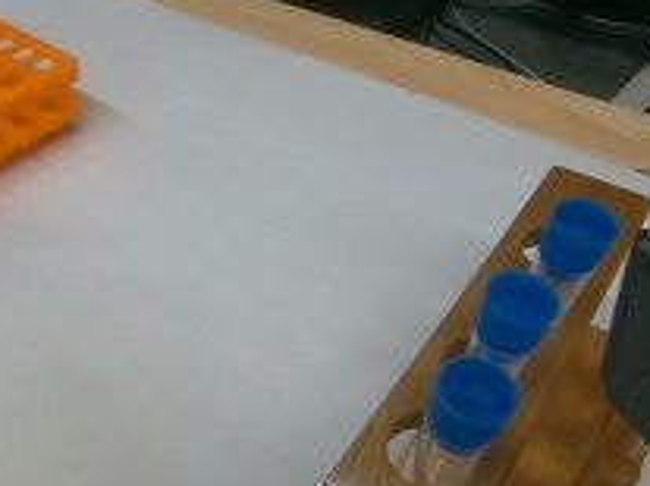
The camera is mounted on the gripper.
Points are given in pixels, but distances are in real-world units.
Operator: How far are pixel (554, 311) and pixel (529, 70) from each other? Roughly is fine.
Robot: around 170 cm
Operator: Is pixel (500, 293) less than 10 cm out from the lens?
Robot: no
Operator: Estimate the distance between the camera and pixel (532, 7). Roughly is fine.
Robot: around 200 cm
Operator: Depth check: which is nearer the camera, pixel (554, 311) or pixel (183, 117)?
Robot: pixel (554, 311)
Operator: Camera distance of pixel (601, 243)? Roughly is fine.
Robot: around 19 cm
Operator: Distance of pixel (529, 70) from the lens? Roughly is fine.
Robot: around 176 cm
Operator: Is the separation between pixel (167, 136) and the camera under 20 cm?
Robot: no
